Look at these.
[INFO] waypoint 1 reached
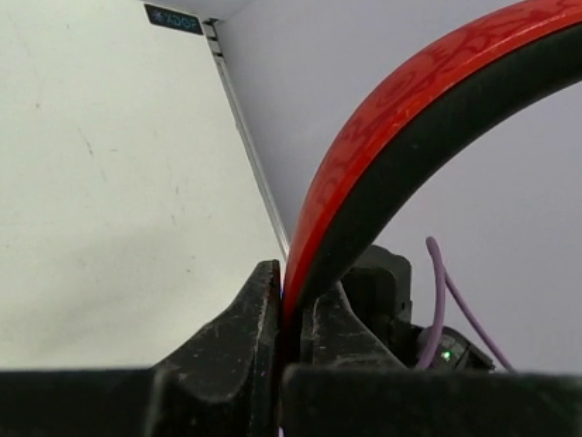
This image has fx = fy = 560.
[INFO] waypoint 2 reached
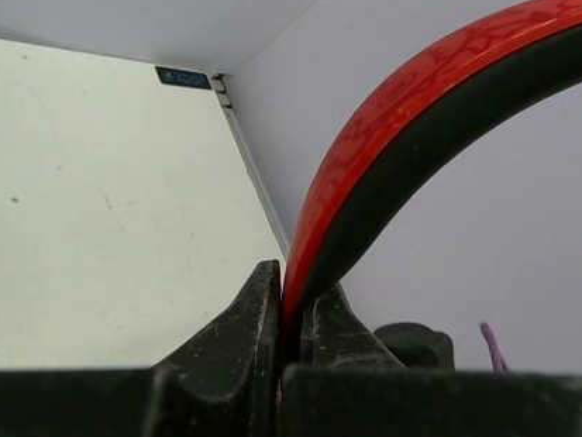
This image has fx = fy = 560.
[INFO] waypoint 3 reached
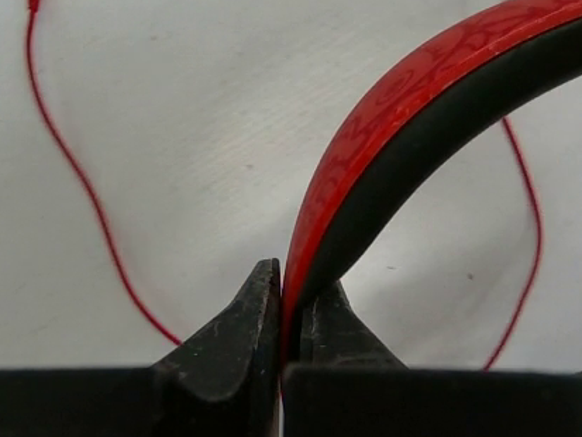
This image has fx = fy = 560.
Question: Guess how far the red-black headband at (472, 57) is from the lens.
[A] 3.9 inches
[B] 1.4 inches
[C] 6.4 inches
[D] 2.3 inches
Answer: [A] 3.9 inches

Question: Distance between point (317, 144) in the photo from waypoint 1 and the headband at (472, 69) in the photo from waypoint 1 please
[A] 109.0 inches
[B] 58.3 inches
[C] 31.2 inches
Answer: [C] 31.2 inches

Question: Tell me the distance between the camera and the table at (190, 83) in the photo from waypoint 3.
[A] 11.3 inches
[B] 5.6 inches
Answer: [A] 11.3 inches

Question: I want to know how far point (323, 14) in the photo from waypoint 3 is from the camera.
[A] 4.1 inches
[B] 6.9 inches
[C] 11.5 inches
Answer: [C] 11.5 inches

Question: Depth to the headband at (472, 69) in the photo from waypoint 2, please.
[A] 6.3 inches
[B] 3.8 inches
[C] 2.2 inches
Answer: [B] 3.8 inches

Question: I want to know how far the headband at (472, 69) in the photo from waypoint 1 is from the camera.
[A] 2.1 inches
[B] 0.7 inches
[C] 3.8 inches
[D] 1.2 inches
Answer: [C] 3.8 inches

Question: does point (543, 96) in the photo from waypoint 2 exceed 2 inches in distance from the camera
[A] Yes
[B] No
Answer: [A] Yes

